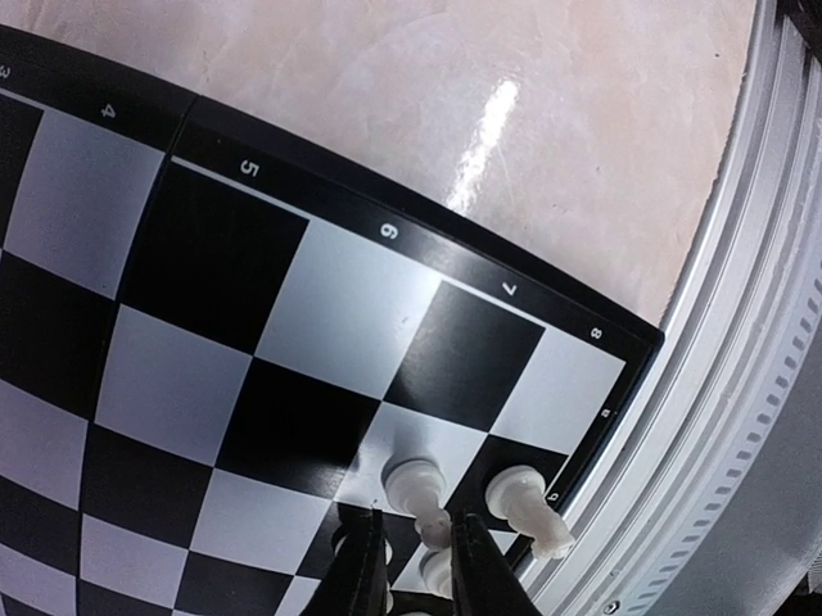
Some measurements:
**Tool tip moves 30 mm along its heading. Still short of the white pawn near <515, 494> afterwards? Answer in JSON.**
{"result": false}

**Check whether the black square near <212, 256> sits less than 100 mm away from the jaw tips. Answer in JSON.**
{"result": true}

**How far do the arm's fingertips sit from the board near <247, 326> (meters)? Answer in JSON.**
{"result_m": 0.059}

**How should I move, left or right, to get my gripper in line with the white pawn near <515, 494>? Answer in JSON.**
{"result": "right"}

